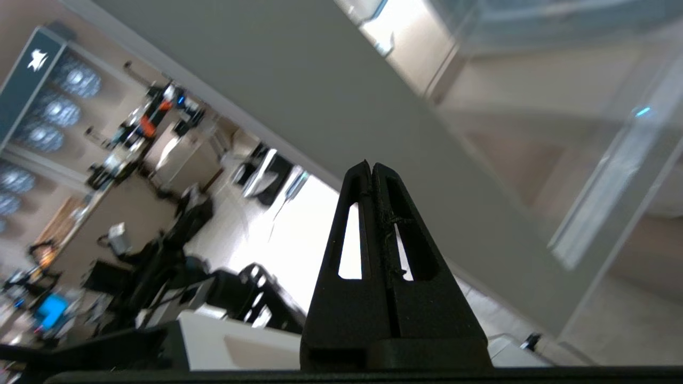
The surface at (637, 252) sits 768 mm from the camera.
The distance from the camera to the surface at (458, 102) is 661 mm.
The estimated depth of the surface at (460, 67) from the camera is 704 mm.
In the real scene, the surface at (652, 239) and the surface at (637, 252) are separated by 42 mm, point to point.
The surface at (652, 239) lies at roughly 748 mm from the camera.
